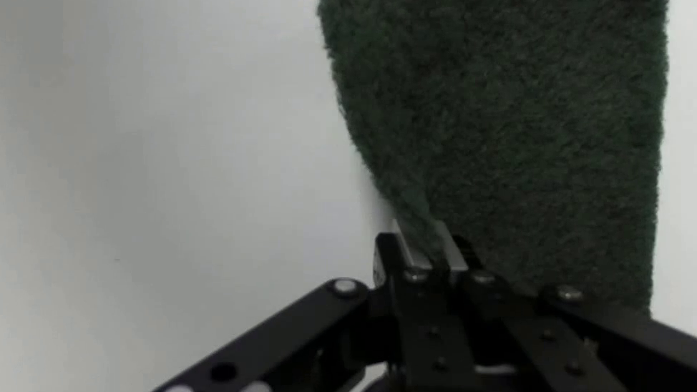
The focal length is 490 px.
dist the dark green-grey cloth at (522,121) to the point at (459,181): 0.027 meters
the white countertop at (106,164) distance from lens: 0.173 meters
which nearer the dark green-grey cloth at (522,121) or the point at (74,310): the dark green-grey cloth at (522,121)
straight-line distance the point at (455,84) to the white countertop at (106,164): 0.125 meters
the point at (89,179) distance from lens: 0.174 meters
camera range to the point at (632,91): 0.160 meters
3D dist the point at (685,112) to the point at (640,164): 0.028 meters
